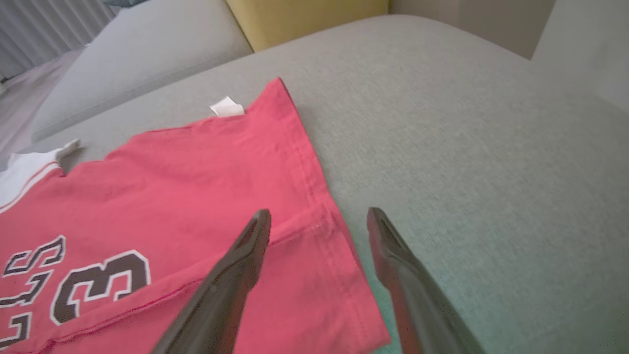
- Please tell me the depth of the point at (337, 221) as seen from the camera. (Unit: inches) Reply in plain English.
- That's 6.4 in.
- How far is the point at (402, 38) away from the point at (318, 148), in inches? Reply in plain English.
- 9.3 in or so.
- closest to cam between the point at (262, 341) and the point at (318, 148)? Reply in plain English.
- The point at (262, 341).
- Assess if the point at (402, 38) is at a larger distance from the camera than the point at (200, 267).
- Yes
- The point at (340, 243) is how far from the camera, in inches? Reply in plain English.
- Roughly 6.0 in.
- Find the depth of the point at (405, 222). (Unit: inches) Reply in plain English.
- I'd say 6.2 in.
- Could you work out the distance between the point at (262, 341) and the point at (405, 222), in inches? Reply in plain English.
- That's roughly 4.4 in.
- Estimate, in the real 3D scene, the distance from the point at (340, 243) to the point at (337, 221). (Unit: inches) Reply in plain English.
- About 0.6 in, straight-line.
